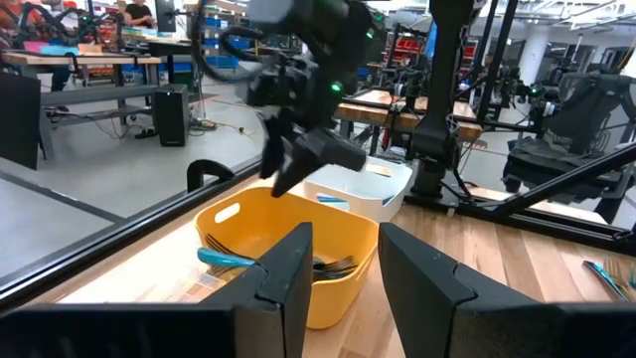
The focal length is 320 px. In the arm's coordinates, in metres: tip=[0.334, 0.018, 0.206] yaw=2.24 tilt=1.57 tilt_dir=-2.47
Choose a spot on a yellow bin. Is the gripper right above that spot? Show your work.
Yellow bin: at (250, 219)
Spot straight below the gripper: below the image
Gap right in the image ≈ -0.093 m
Gap up in the image ≈ 0.326 m
Image right, in the arm's axes = (cos(yaw), sin(yaw)) = (cos(2.24), sin(2.24)) = (-0.620, 0.784)
Image up, in the arm's axes = (-sin(yaw), cos(yaw)) = (-0.784, -0.620)
Move = gap right × image right + gap up × image up = -0.093 × (-0.620, 0.784) + 0.326 × (-0.784, -0.620) = (-0.198, -0.275) m
New position = tip + move = (0.334, 0.018) + (-0.198, -0.275) = (0.136, -0.257) m
Distance to move = √((-0.198)² + (-0.275)²) = 0.339 m
Lined up (within 0.02 m)? 0.339 ≥ 0.02, so no
